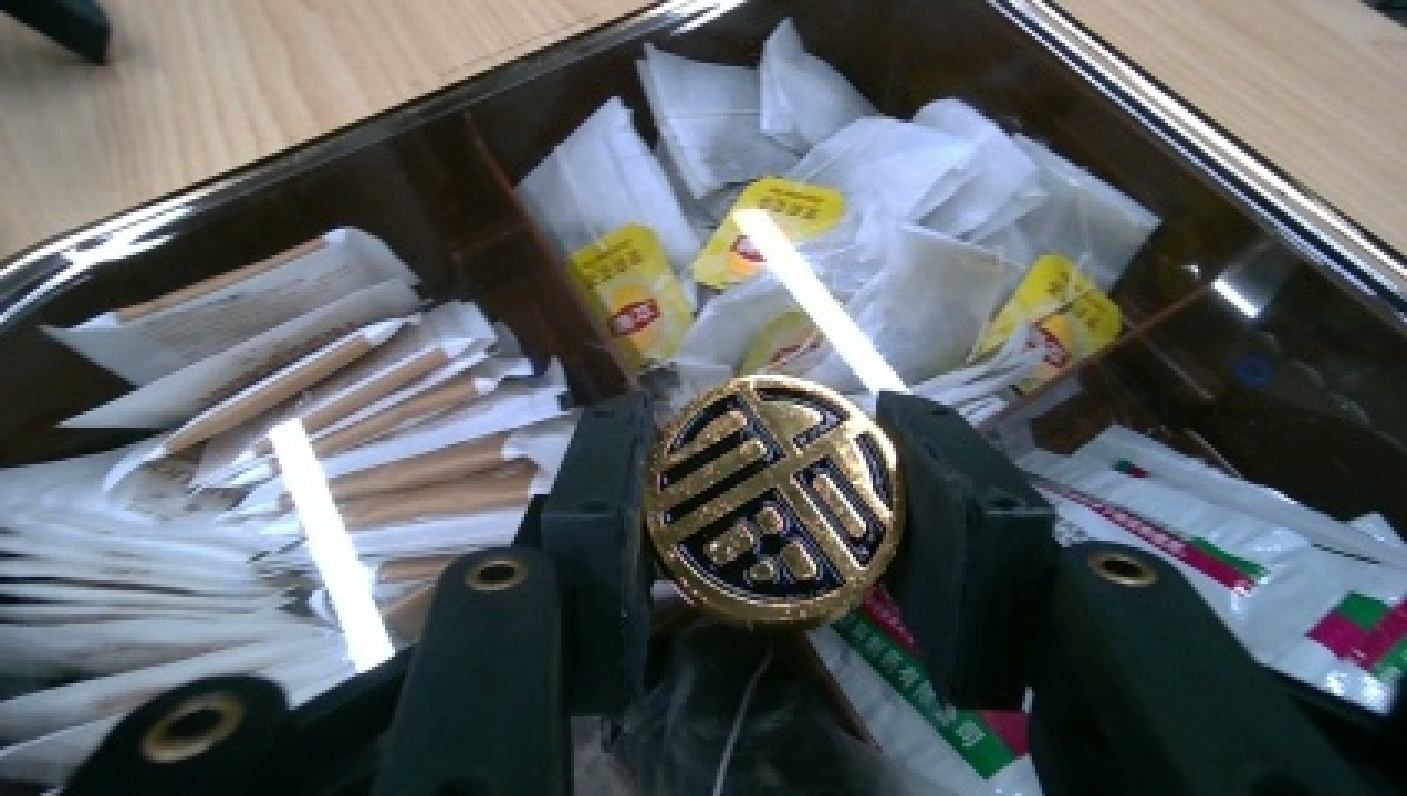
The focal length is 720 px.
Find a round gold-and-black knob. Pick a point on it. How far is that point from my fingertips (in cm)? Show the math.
Where the fingertips would meet: pixel (759, 439), depth ≈ 11.2 cm
Round gold-and-black knob: pixel (774, 502), depth ≈ 8.1 cm
Ahead = object depth - fingertip depth = 8.1 - 11.2 = -3.1 cm
Right of the fingertips ≈ -0.1 cm
Down from the fingertips ≈ 0.5 cm
Total distance = √(ahead² + right² + down²) = √((-3.1)² + (-0.1)² + 0.5²) = 3.1 cm
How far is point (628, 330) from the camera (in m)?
0.170
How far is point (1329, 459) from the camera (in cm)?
15.2
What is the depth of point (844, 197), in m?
0.159
